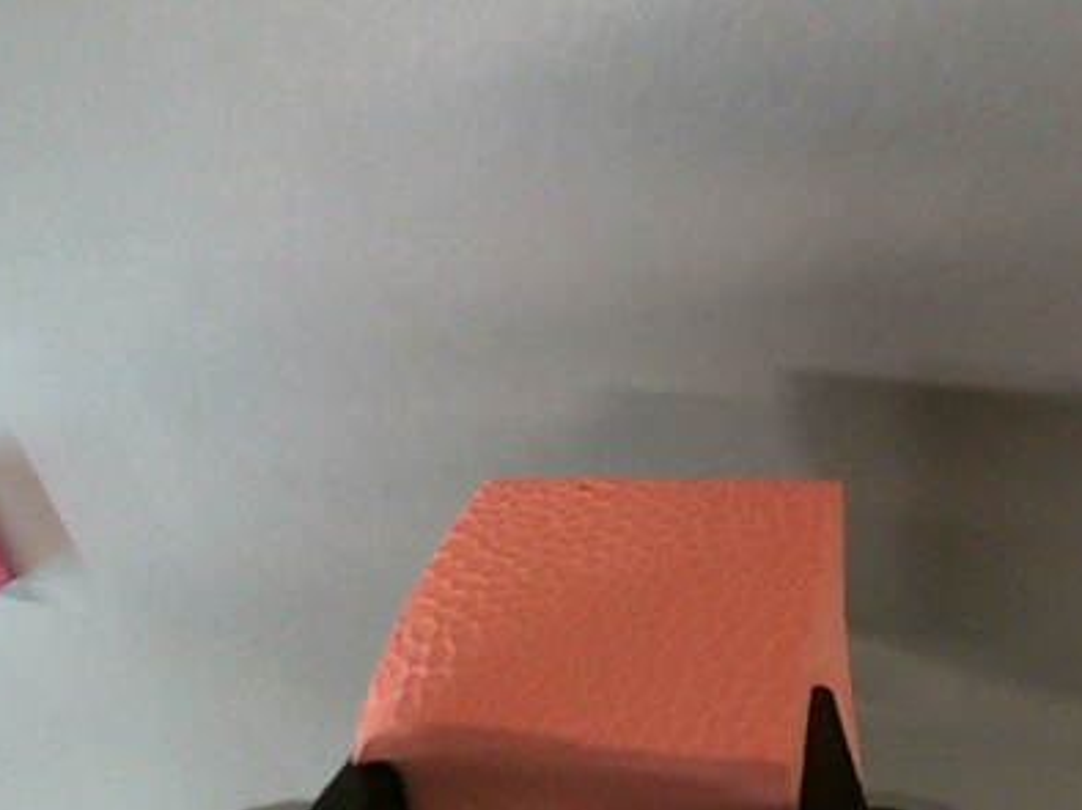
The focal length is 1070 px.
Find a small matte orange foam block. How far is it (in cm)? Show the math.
Pixel: (611, 649)
Opposite edges: (358, 744), (803, 744)
Apparent size = 803 - 358 = 445 px
Actual size ≈ 5.5 cm
Distance from the camera = focal length * actual size / apparent size = 1070 * 5.5 / 445 = 13.2 cm
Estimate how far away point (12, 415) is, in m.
0.46
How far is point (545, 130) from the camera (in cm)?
23.7
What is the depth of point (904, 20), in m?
0.18
